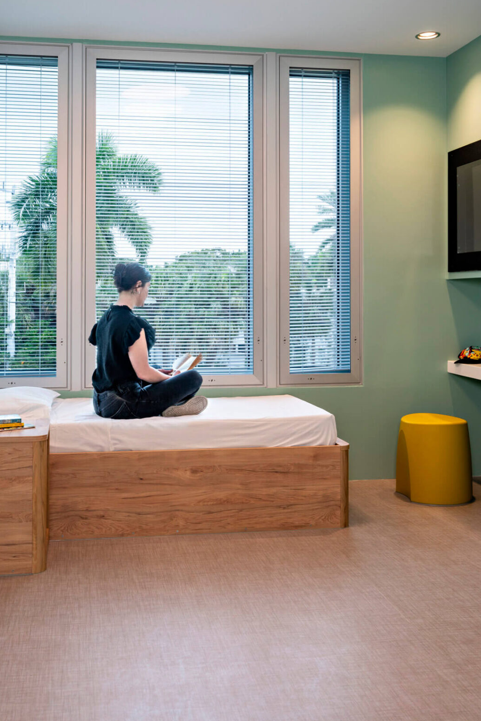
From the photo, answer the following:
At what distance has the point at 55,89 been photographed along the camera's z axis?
4.87 m

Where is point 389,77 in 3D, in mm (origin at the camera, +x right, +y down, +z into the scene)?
(971, -1842, 5082)

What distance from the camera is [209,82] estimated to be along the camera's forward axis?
4.99 metres

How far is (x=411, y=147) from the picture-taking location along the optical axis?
513cm

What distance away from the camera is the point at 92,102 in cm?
487

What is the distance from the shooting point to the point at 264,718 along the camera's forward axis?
7.87 ft

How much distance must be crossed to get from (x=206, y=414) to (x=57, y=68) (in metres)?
2.33

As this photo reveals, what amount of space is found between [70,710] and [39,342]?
2.83 metres

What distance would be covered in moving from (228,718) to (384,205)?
3.52 m

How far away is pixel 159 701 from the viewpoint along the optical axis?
99.3 inches

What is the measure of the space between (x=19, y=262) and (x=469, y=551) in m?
3.01

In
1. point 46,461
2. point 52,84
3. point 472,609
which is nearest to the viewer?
point 472,609

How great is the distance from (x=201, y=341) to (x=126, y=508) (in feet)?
4.49

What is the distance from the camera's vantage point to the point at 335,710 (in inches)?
95.5

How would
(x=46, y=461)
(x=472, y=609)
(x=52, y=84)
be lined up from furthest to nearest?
1. (x=52, y=84)
2. (x=46, y=461)
3. (x=472, y=609)

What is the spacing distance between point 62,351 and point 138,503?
1.32 meters

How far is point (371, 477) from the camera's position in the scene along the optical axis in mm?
5240

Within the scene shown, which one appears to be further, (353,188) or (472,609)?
(353,188)

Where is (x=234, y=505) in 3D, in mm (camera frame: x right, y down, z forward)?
(-23, 710, 4136)

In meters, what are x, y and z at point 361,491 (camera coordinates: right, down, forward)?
(0.73, 0.78, 4.97)

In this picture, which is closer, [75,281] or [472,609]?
[472,609]

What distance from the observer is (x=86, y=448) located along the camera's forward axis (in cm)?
402

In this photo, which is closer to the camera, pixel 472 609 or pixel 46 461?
pixel 472 609
